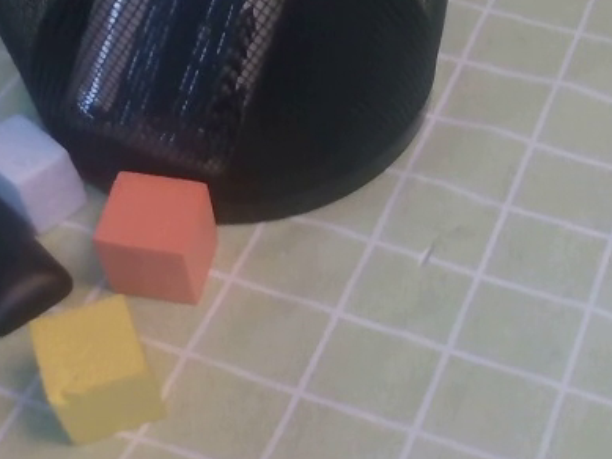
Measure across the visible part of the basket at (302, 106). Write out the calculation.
True span ≈ 17.0 cm
Edges: (29, 94), (430, 94)
Apparent span = 430 - 29 = 401 px
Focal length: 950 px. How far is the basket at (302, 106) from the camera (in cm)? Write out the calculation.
Distance from the camera = focal length · true span / apparent span = 950 · 17.0 / 401 = 40.3 cm
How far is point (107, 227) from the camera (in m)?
0.36
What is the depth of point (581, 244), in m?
0.41
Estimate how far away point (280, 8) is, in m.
0.39
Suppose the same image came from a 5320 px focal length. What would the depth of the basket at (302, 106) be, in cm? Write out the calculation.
Distance from the camera = focal length · true span / apparent span = 5320 · 17.0 / 401 = 225.5 cm
